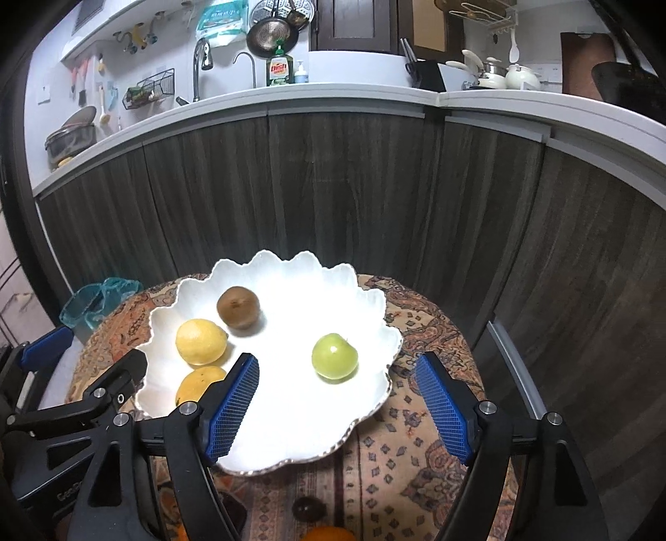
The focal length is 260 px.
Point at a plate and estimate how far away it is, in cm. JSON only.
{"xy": [291, 416], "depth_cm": 23.5}
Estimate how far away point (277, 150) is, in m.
0.586
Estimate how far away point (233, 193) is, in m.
0.649
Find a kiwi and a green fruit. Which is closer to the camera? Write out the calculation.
Kiwi: pixel (238, 307), depth ≈ 28.7 cm
Green fruit: pixel (334, 357), depth ≈ 24.2 cm
Depths: 24.2 < 28.7
Closer to the camera: green fruit
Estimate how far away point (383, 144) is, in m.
0.586
